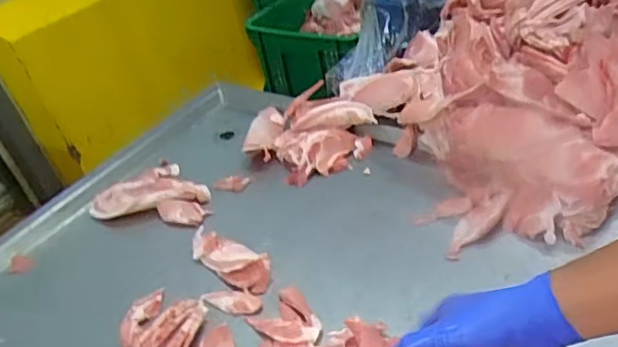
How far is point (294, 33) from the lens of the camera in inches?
58.13

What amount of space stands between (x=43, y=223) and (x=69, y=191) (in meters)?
0.068

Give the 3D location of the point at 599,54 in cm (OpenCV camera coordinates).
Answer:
(44.3, -18.2, 85.5)

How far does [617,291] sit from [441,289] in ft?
1.126

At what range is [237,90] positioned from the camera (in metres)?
1.176

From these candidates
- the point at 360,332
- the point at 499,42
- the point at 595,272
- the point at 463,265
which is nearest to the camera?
the point at 595,272

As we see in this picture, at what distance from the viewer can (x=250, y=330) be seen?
29.00 inches

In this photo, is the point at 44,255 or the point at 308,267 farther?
the point at 44,255

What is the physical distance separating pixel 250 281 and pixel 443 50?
0.576 metres

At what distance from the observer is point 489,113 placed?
0.833m

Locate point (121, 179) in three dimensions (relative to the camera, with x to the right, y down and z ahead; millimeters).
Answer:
(-303, 12, 1016)

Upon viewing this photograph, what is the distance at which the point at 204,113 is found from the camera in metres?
1.163

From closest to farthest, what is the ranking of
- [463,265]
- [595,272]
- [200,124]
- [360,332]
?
[595,272] → [360,332] → [463,265] → [200,124]

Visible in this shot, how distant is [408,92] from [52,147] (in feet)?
5.217

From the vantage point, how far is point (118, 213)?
0.942m

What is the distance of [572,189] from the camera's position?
75.4 centimetres

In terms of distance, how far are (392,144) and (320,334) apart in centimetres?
39.8

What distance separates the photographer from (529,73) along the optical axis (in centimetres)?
84.8

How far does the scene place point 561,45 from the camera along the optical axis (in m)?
0.854

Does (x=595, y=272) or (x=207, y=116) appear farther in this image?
(x=207, y=116)

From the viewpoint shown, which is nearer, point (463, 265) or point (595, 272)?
point (595, 272)

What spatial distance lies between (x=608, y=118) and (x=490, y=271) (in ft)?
0.929

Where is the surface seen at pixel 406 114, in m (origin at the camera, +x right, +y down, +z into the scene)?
(0.159, -0.094, 0.935)
